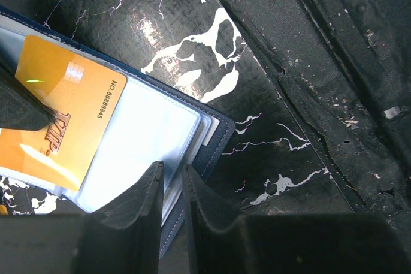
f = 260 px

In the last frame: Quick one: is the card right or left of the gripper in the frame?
Left

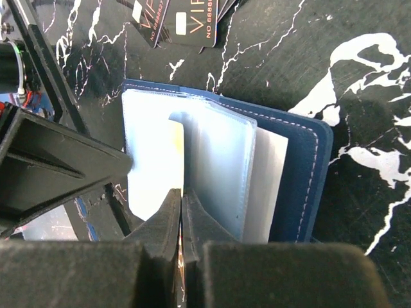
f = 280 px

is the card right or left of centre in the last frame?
Right

